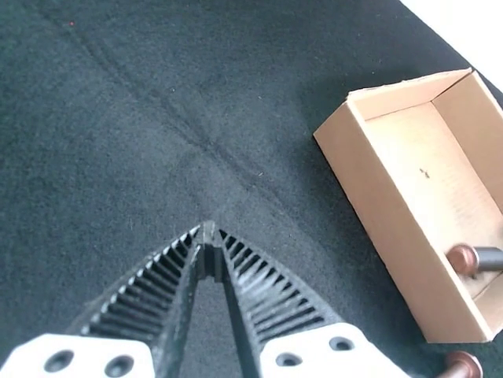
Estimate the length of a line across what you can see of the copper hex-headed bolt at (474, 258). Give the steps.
Physical span ≈ 1.7 cm
Edge pixels: (474, 246), (474, 273)
Span in the image = 273 - 246 = 27 px
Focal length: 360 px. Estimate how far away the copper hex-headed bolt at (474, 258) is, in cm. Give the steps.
Distance = focal length × physical span / span in the image = 360 × 1.7 / 27 = 22.7 cm
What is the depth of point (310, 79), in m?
0.254
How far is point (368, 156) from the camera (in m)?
0.203
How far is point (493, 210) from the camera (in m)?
0.278
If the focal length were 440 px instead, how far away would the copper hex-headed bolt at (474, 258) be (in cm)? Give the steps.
Distance = focal length × physical span / span in the image = 440 × 1.7 / 27 = 27.7 cm
